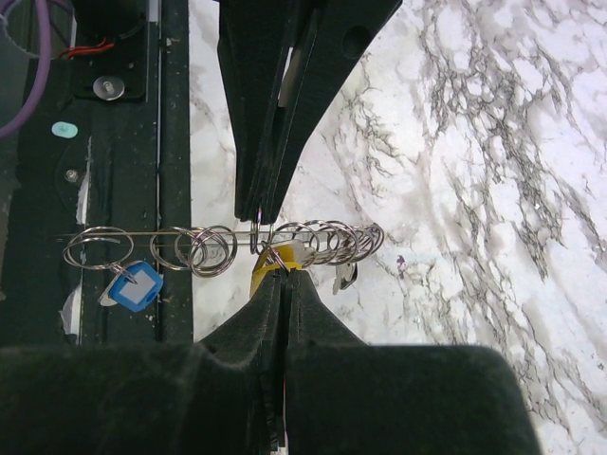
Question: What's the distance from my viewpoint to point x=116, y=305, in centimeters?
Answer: Approx. 32.4 centimeters

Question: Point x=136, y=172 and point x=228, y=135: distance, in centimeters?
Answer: Approx. 10.0 centimeters

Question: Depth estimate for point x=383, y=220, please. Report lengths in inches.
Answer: Approx. 15.7 inches

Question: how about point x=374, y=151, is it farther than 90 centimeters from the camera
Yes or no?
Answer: No

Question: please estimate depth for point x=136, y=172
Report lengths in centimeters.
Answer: Approx. 36.5 centimeters

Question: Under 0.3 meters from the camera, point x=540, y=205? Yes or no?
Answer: No

